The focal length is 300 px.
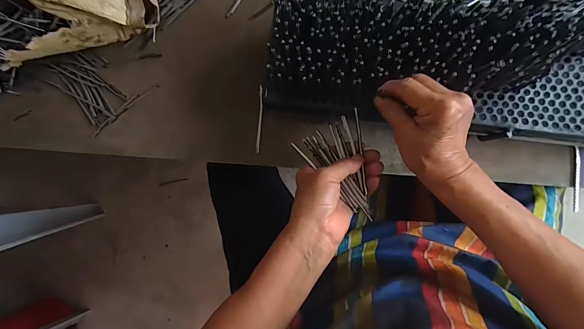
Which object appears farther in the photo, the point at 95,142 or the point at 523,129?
the point at 95,142

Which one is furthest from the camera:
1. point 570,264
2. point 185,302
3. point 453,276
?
point 185,302

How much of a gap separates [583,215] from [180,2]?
1226 millimetres

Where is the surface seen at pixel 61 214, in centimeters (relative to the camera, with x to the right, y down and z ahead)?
(-67.7, 14.8, 87.8)

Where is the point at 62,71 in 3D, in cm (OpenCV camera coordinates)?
(-38.2, -15.5, 49.8)

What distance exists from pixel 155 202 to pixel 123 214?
15.0 centimetres

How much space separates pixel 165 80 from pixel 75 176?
85.3 cm

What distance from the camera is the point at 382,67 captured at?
33.1cm

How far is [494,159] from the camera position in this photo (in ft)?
1.421

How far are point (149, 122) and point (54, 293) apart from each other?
0.932 metres

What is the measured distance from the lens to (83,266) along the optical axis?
1.101 meters

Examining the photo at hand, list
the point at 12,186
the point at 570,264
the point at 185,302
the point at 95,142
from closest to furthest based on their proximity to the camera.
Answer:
the point at 570,264
the point at 95,142
the point at 185,302
the point at 12,186

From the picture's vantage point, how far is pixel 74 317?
94.4 centimetres

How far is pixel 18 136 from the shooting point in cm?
49.8

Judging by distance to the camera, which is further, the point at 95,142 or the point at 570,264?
the point at 95,142

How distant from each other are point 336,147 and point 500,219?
181mm

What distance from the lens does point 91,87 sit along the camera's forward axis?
1.626 ft

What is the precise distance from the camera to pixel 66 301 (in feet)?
3.482

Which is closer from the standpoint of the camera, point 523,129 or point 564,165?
point 523,129

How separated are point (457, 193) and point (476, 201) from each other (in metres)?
0.017

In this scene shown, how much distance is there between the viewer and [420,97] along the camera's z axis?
28.2cm

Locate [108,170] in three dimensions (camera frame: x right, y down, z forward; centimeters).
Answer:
(-63.4, 2.0, 103.1)

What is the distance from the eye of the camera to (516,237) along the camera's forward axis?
27.0cm
